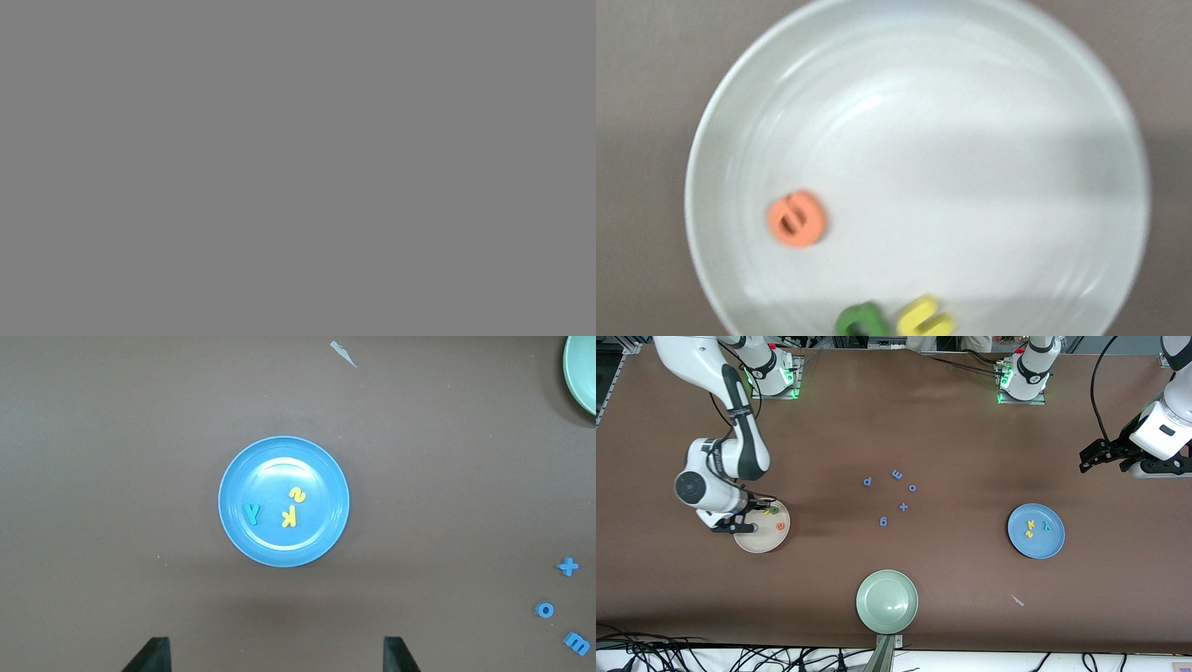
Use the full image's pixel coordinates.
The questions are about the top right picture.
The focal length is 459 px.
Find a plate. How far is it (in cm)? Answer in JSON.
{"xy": [942, 115], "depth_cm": 20.4}
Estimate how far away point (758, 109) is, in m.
0.193
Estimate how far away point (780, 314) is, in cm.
22.4
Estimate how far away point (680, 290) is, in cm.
23.2
